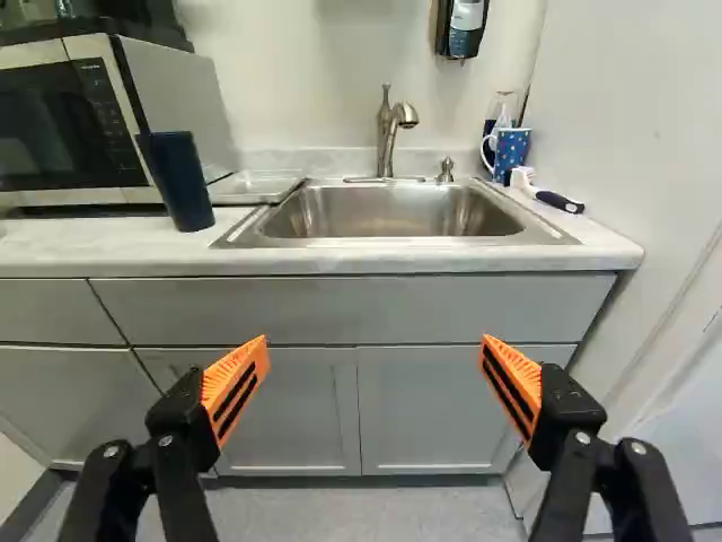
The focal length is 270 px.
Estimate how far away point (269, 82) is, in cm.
82.1
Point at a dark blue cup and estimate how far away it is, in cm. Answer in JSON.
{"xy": [182, 182], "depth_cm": 48.0}
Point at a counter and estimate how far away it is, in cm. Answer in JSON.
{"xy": [451, 261], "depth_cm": 44.8}
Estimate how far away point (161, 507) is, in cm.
8.3
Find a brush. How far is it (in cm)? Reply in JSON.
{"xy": [554, 200], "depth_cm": 61.5}
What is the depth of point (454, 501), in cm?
82.8
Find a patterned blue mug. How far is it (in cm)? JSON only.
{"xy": [510, 154], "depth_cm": 77.0}
